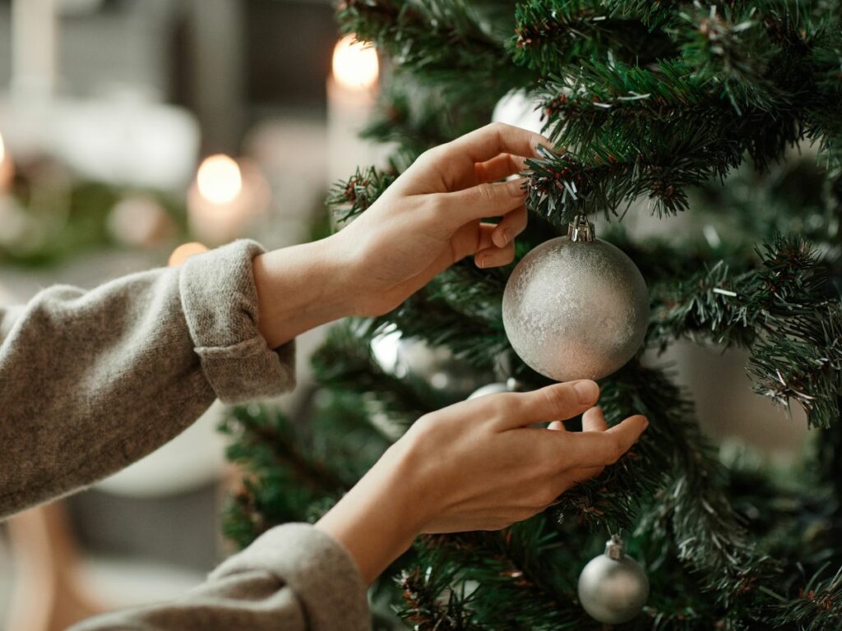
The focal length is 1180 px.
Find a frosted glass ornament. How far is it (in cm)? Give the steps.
Location: (575, 307)
Endpoints: (563, 379), (589, 221)
Apparent size = √((589 - 563)² + (379 - 221)²) = 160 px
True size ≈ 8.3 cm
Depth = focal length × true size / apparent size = 1180 × 8.3 / 160 = 61.2 cm
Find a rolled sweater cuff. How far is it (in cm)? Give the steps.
Location: (232, 325)
Endpoints: (206, 253), (256, 398)
Apparent size = √((256 - 206)² + (398 - 253)²) = 153 px
True size ≈ 9.0 cm
Depth = focal length × true size / apparent size = 1180 × 9.0 / 153 = 69.4 cm
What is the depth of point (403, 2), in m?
0.71
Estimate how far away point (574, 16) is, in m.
0.63
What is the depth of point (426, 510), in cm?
60.9
